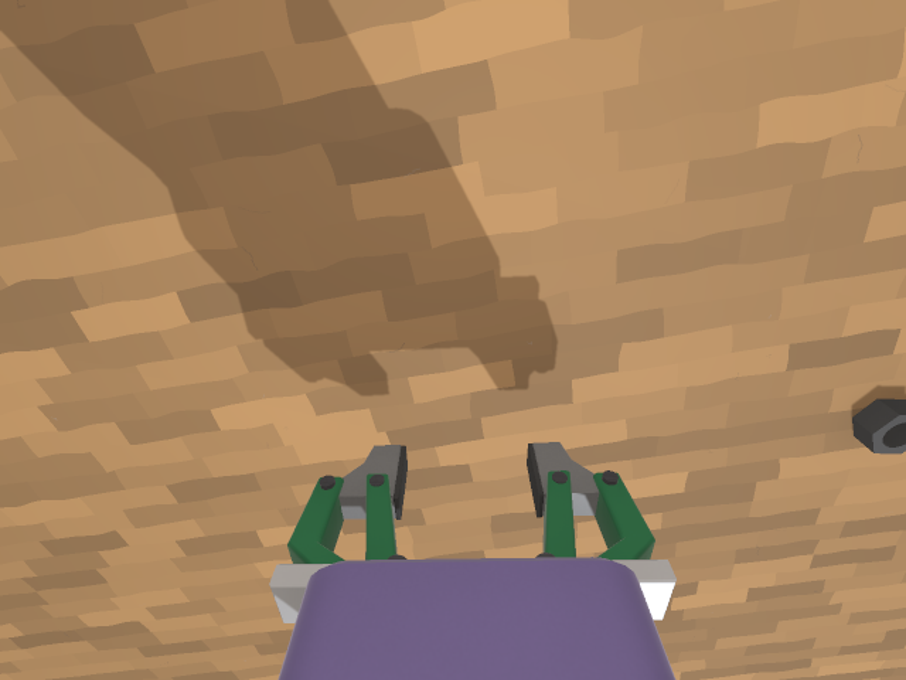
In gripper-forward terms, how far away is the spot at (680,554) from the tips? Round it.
3 centimetres.
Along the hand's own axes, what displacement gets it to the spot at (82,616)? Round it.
Left 20 centimetres, down 14 centimetres, forward 2 centimetres.
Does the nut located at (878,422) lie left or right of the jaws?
Right.
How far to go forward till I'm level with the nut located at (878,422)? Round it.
2 centimetres.
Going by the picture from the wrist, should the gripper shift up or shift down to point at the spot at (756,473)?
Down.
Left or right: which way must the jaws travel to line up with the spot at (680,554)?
Right.
